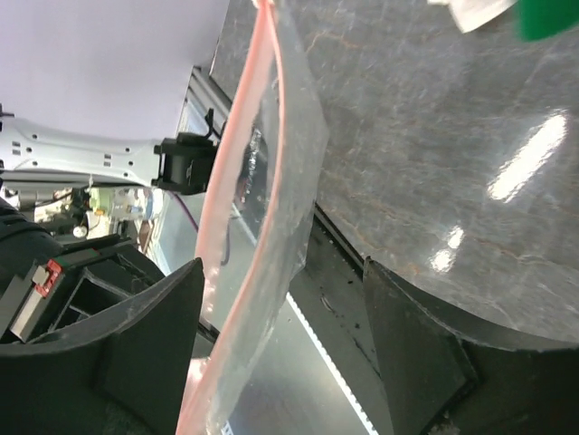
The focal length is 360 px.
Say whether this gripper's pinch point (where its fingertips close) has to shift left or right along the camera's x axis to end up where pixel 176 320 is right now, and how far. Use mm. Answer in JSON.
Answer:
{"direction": "left", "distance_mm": 32}

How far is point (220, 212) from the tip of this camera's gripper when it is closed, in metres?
0.05

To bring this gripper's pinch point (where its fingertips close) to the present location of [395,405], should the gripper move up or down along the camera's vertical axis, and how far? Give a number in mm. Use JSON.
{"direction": "down", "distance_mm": 35}

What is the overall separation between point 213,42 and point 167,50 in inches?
3.91

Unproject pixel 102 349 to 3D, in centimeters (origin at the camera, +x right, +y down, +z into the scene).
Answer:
(-3.5, 2.5, 6.6)

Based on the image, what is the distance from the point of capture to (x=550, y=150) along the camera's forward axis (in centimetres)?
26.0

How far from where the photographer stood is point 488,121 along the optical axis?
294 millimetres

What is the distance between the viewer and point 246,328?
0.599ft

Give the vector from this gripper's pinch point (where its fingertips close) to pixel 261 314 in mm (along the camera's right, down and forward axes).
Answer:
(-12, 31, 43)

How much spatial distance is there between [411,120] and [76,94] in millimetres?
651

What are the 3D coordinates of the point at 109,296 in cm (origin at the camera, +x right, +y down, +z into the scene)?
(-9.6, 4.2, 19.0)

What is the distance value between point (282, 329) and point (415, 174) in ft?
1.01

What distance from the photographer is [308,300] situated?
481 millimetres

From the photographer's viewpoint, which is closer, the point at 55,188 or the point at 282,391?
the point at 282,391

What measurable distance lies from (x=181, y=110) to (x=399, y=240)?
2.101ft

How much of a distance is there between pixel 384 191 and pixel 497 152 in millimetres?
116

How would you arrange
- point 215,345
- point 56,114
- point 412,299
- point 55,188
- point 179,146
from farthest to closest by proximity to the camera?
1. point 55,188
2. point 56,114
3. point 179,146
4. point 215,345
5. point 412,299

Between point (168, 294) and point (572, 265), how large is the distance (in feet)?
0.93

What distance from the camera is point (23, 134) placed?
1.422 ft

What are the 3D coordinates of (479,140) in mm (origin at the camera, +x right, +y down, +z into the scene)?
(164, -66, 300)

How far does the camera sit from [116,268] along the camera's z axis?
19.6 centimetres

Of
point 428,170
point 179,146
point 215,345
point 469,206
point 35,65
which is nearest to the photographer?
point 215,345

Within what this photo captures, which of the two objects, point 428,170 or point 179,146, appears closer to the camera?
point 428,170

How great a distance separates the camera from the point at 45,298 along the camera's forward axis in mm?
174

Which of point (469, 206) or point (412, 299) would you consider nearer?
point (412, 299)

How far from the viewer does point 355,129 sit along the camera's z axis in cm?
40.9

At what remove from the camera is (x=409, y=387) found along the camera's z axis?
9.3 centimetres
